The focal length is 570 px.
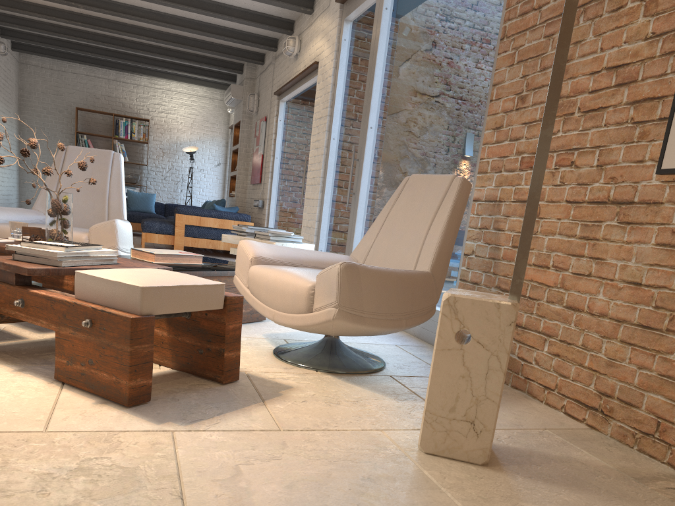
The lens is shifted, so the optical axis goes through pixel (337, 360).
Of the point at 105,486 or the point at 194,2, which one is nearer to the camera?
the point at 105,486

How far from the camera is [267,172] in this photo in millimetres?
8335

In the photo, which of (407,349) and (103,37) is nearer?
(407,349)

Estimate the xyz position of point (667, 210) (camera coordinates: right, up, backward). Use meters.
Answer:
(1.17, 0.53, -2.03)

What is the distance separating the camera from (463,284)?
3266 mm

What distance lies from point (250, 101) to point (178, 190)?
3637 mm

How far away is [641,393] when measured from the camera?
2103 mm

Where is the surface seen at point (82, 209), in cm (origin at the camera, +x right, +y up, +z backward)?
(-187, 110, -421)

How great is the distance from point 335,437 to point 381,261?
4.77ft

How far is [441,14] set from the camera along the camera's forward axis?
3.82 metres

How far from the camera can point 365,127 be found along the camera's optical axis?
4.87m

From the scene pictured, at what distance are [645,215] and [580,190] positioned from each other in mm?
382

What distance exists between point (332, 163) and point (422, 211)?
3.14m

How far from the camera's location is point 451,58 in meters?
3.68

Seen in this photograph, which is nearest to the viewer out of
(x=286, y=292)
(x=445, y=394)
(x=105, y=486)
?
(x=105, y=486)

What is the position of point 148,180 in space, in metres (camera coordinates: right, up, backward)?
(-3.89, 3.70, -11.85)

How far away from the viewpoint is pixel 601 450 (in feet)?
6.83

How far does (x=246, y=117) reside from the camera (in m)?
9.54

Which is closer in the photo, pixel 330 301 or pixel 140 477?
pixel 140 477

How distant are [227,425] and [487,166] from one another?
210cm

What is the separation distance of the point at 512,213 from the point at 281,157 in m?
5.77

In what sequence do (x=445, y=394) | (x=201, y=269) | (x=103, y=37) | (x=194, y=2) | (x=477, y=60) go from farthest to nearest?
(x=103, y=37) → (x=194, y=2) → (x=477, y=60) → (x=201, y=269) → (x=445, y=394)

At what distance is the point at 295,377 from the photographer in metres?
2.53
